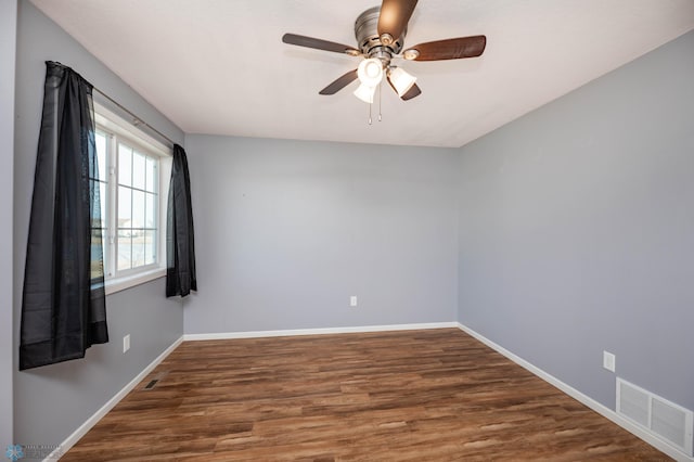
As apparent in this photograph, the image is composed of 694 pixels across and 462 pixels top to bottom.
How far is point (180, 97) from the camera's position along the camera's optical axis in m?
2.33

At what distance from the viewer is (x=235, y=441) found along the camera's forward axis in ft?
5.60

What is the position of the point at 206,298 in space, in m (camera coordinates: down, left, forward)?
(0.80, 1.67, 3.27)

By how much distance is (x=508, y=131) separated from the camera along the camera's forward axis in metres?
2.88

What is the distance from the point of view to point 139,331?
234cm

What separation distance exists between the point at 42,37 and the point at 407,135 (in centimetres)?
292

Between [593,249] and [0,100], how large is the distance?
3.58m

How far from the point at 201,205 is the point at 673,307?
13.4ft

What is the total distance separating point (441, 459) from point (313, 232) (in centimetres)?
248

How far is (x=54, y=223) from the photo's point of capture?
1421mm

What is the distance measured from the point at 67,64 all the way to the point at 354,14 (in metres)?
1.68

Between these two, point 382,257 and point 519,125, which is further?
point 382,257

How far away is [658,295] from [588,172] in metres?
0.93

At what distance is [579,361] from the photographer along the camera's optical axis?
7.08 feet

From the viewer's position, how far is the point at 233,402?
209 cm

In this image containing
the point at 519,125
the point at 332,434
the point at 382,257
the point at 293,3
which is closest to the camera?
the point at 293,3

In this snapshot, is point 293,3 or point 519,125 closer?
point 293,3

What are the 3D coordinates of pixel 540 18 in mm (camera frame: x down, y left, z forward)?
(-1117, -1020, 1450)

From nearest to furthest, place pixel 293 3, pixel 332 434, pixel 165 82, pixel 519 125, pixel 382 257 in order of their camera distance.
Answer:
1. pixel 293 3
2. pixel 332 434
3. pixel 165 82
4. pixel 519 125
5. pixel 382 257

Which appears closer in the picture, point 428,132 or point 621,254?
point 621,254

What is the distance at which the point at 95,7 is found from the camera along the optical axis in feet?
4.63

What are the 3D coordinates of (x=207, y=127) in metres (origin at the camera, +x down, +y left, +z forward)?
(-1.14, 1.54, 3.03)

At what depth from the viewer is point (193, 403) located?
206 centimetres
